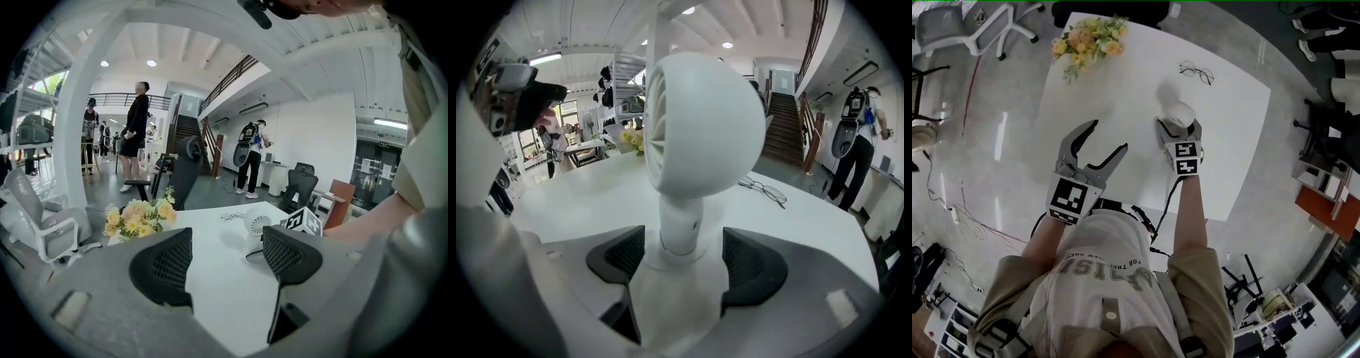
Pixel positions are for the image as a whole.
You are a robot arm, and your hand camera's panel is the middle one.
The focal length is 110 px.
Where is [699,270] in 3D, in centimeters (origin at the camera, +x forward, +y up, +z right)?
(8.3, -9.2, 1.6)

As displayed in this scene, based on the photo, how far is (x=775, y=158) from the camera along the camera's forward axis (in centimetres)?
200.8

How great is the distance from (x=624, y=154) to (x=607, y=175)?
0.177 m

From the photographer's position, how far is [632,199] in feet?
0.569

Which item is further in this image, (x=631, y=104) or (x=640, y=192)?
(x=631, y=104)

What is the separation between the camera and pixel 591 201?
16.0cm

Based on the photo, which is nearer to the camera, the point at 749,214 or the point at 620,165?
the point at 749,214

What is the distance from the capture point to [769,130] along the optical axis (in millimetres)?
2460

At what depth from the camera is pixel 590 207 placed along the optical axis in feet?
0.484

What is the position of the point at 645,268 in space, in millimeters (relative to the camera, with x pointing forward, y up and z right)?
(83, -92, -37)

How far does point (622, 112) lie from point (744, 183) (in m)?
1.837

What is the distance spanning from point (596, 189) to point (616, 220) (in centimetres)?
11.5

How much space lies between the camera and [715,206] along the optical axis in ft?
0.527

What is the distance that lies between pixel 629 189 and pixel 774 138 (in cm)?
350.1

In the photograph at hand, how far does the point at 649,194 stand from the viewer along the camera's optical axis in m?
0.187

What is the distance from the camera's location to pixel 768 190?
0.624 feet

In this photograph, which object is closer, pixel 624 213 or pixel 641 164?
pixel 624 213

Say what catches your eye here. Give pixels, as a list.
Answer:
- dark-railed staircase [783, 127]
